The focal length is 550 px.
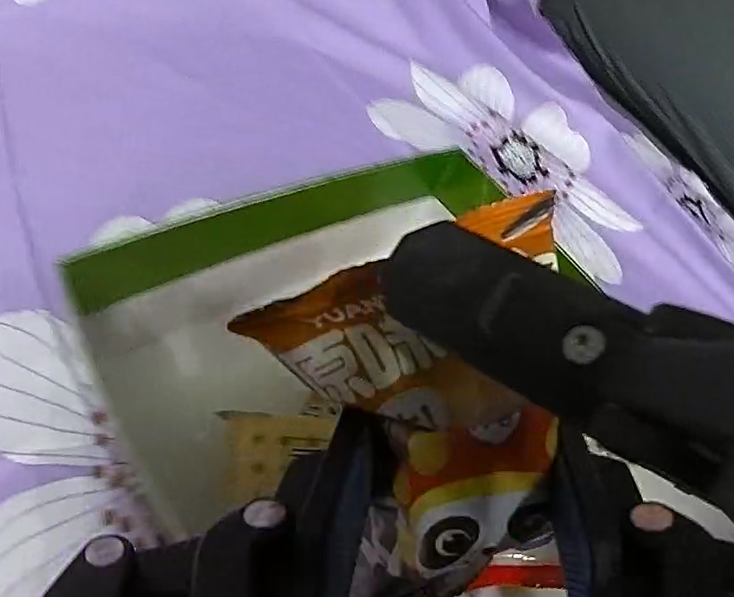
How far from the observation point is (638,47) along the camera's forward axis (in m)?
0.59

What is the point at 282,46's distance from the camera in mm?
406

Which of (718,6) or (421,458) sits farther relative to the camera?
(718,6)

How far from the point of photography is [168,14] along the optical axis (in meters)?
0.38

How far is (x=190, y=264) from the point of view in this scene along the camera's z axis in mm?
211

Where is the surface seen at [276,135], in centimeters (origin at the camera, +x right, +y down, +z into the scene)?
(-6.2, -10.5, 34.5)

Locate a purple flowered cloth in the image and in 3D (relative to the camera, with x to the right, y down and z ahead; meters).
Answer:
[17,92], at (-0.242, -0.130, 0.294)

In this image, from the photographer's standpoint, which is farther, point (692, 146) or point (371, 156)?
point (692, 146)

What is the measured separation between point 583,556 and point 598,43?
2.334 feet

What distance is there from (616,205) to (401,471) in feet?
1.30

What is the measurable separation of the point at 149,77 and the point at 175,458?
0.857 feet

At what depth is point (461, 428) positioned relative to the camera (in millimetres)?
96

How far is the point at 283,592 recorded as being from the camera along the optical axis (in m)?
0.07

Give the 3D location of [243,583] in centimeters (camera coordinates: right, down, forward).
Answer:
(-1.8, 3.8, 6.6)

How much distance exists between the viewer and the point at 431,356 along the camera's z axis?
0.319 feet

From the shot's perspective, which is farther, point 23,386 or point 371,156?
point 371,156

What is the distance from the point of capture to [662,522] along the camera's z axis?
0.229 ft

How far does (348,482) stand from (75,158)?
0.28 metres
